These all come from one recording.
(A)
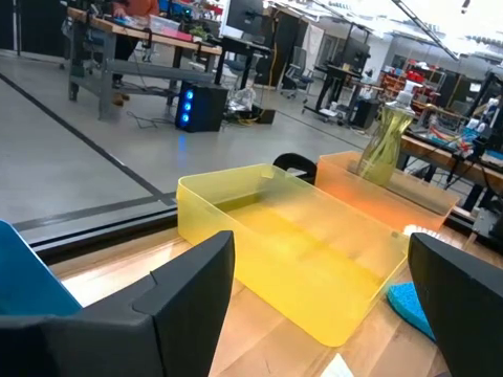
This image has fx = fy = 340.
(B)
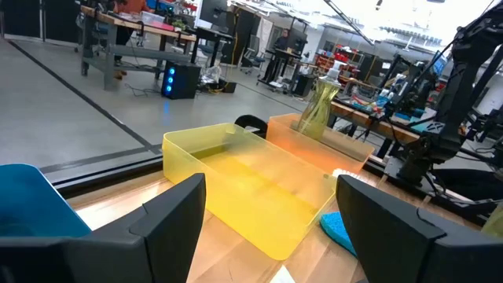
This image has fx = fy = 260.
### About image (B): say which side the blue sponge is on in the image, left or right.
right

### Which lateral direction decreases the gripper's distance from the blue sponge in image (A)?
right

